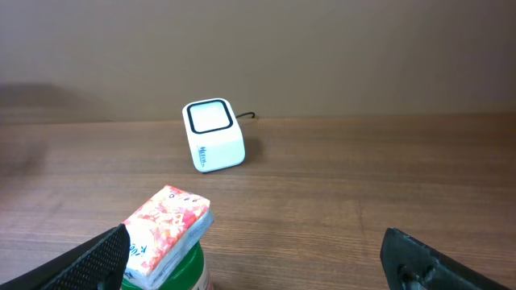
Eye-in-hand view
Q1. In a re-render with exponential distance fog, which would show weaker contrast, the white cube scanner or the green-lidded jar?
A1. the white cube scanner

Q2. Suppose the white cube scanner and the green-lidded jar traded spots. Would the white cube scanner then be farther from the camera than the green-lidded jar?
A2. no

